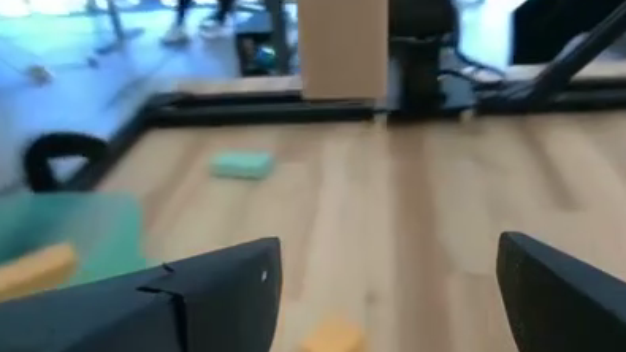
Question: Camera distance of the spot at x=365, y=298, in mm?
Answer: Roughly 378 millimeters.

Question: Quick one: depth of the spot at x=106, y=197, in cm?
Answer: 41.1 centimeters.

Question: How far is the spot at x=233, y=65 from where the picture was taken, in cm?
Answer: Around 369.2 centimeters.

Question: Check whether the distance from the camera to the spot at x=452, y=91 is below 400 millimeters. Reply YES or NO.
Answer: NO

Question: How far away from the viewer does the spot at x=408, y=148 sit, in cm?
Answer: Around 58.4 centimeters.

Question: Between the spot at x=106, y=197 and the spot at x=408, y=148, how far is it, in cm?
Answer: That's roughly 32.5 centimeters.

